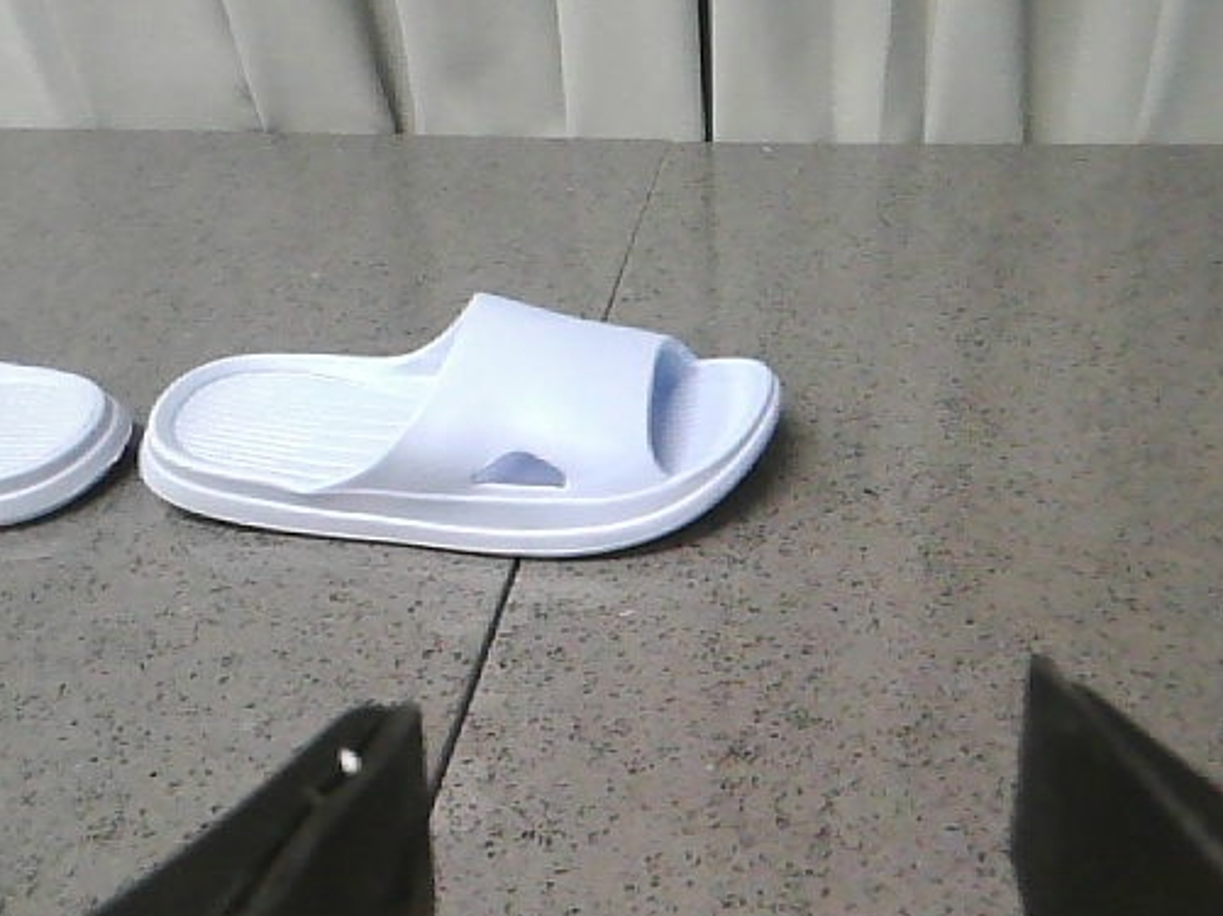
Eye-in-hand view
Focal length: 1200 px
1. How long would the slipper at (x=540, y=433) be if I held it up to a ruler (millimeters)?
229 millimetres
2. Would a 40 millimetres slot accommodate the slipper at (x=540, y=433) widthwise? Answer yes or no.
no
